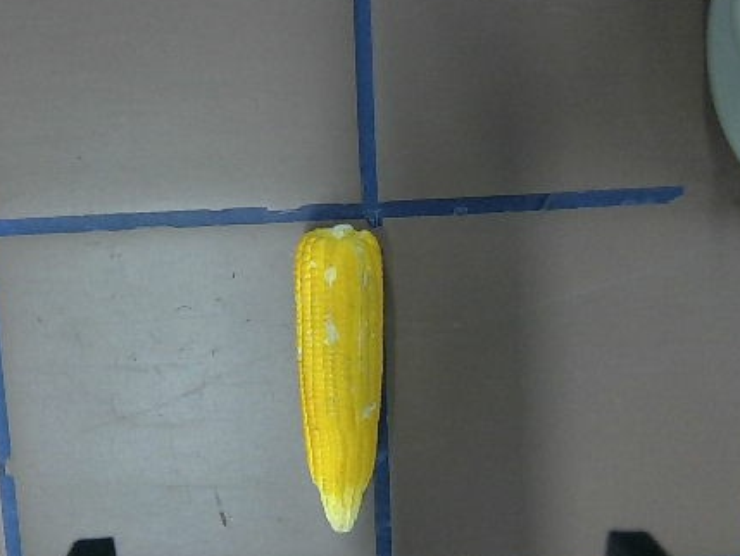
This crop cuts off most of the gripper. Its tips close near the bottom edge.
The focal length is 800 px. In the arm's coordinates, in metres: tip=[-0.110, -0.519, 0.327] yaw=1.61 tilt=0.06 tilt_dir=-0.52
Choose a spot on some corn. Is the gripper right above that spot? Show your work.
Corn: pixel (340, 273)
Where the gripper would land: (331, 294)
Gap right in the image ≈ 0.004 m
Gap up in the image ≈ 0.012 m
Image right, in the arm's axes = (cos(yaw), sin(yaw)) = (cos(1.61), sin(1.61)) = (-0.039, 0.999)
Image up, in the arm's axes = (-sin(yaw), cos(yaw)) = (-0.999, -0.039)
Move = gap right × image right + gap up × image up = 0.004 × (-0.039, 0.999) + 0.012 × (-0.999, -0.039) = (-0.012, 0.004) m
New position = tip + move = (-0.110, -0.519) + (-0.012, 0.004) = (-0.122, -0.515) m
Length of the move = √((-0.012)² + 0.004²) = 0.013 m
Lined up (within 0.02 m)? 0.013 < 0.02, so yes
